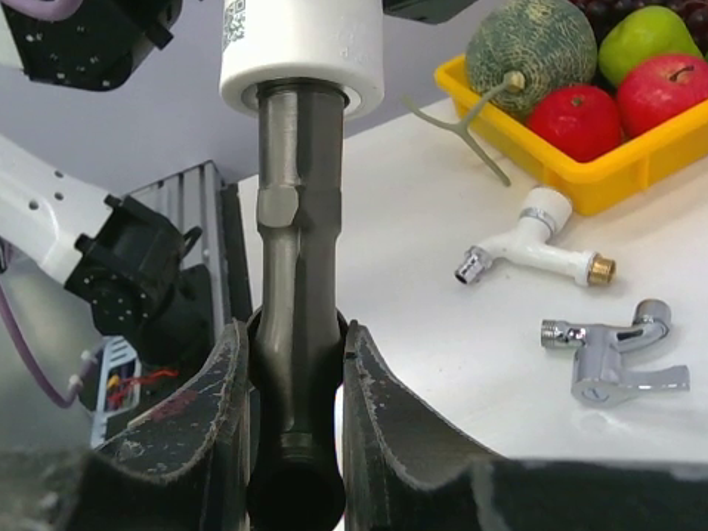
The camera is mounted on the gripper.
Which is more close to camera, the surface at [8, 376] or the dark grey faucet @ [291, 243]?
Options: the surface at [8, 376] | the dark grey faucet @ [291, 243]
the dark grey faucet @ [291, 243]

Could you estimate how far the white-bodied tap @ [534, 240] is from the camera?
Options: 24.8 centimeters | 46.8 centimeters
46.8 centimeters

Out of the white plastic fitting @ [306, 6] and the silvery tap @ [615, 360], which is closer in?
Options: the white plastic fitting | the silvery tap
the white plastic fitting

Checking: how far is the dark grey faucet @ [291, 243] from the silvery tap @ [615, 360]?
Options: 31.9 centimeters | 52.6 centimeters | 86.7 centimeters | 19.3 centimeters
31.9 centimeters

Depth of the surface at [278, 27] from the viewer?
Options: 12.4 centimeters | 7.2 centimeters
12.4 centimeters

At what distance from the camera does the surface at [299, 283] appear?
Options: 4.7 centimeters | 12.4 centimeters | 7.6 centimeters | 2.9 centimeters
12.4 centimeters

